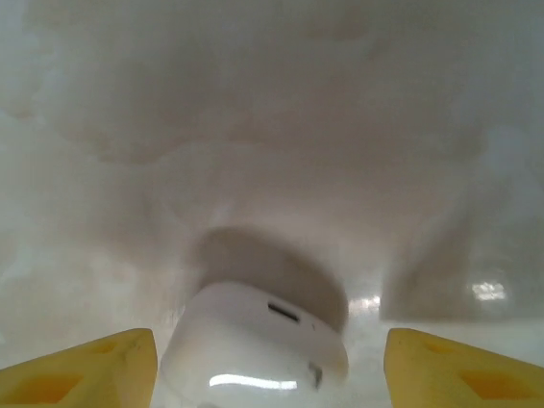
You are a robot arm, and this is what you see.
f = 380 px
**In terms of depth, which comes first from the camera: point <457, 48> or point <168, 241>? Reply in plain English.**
Out of point <457, 48> and point <168, 241>, closest to the camera is point <457, 48>.

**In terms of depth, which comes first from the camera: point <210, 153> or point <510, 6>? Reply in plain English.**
Out of point <210, 153> and point <510, 6>, closest to the camera is point <510, 6>.

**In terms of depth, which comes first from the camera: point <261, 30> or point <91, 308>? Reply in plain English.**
Out of point <261, 30> and point <91, 308>, closest to the camera is point <261, 30>.

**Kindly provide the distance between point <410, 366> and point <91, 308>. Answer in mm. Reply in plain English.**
A straight line from point <410, 366> to point <91, 308> would be 96 millimetres long.

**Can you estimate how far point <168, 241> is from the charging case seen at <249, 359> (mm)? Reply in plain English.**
The 3D distance between the charging case seen at <249, 359> and point <168, 241> comes to 38 millimetres.

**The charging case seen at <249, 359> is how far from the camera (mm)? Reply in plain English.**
The camera sees the charging case seen at <249, 359> at a depth of 88 millimetres.

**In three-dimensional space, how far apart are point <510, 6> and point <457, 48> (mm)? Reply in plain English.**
The estimated distance from point <457, 48> to point <510, 6> is 11 millimetres.

